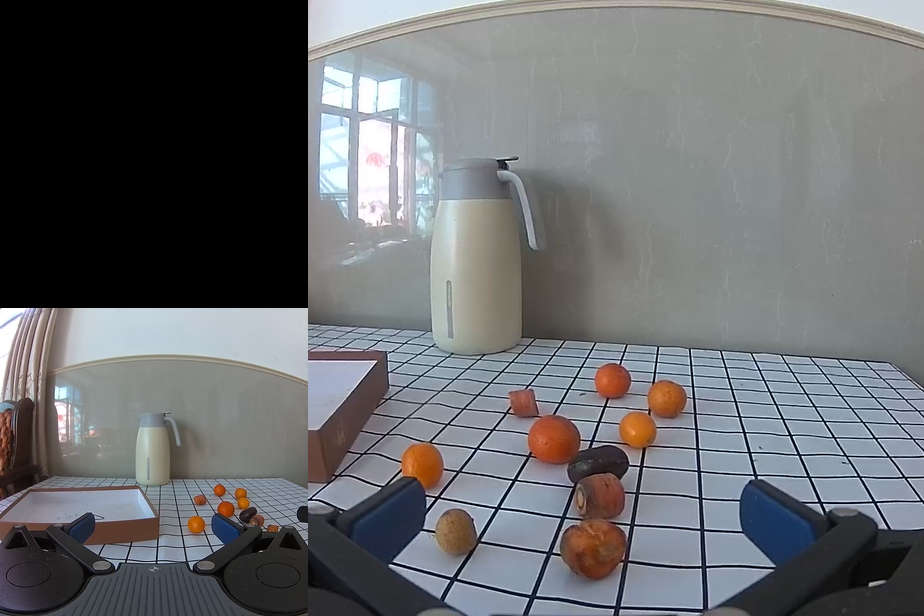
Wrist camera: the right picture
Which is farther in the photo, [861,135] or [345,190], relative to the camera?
[345,190]

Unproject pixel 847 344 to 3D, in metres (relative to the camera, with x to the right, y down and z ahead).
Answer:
(0.382, 0.050, 0.736)

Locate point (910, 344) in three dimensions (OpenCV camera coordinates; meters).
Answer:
(0.504, 0.048, 0.721)

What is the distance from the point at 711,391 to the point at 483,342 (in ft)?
1.048

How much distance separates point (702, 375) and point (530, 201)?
0.323m

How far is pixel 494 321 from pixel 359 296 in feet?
1.169

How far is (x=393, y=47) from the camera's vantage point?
0.741 meters

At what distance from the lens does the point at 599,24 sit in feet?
2.294

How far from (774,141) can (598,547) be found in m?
0.656

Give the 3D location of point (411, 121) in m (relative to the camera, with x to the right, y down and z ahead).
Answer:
(-0.352, -0.340, 0.763)

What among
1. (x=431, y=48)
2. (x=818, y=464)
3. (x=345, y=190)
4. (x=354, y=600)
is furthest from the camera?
(x=345, y=190)

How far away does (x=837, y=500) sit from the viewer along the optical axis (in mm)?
332

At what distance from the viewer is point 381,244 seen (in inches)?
31.81

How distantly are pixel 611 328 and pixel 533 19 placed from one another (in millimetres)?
542

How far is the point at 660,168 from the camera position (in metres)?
0.731

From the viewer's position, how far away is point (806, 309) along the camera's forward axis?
2.419 ft

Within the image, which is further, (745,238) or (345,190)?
(345,190)

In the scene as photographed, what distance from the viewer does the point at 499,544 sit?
27.5 centimetres

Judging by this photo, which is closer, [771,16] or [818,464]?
[818,464]

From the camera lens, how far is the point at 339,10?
2.471 feet

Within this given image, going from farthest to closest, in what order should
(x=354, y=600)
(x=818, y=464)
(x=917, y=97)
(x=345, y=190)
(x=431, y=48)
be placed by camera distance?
(x=345, y=190) → (x=431, y=48) → (x=917, y=97) → (x=818, y=464) → (x=354, y=600)

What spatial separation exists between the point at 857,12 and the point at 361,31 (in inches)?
35.46

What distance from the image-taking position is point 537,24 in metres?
0.710
